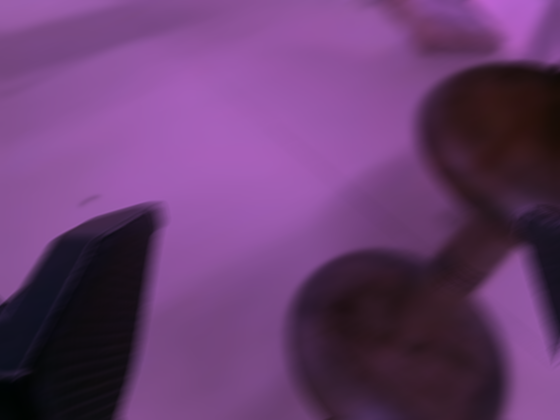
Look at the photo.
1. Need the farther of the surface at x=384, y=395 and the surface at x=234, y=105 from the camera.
the surface at x=234, y=105
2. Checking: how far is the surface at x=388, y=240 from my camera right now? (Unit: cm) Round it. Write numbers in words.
thirty-four centimetres
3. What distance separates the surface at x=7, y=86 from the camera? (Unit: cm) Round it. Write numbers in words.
thirty-seven centimetres
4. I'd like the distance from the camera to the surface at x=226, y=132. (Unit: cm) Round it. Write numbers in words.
thirty-nine centimetres
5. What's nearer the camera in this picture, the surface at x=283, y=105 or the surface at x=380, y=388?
the surface at x=380, y=388
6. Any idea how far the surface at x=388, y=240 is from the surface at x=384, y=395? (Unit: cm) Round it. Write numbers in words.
eleven centimetres
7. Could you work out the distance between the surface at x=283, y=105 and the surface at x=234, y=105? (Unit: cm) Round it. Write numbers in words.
four centimetres
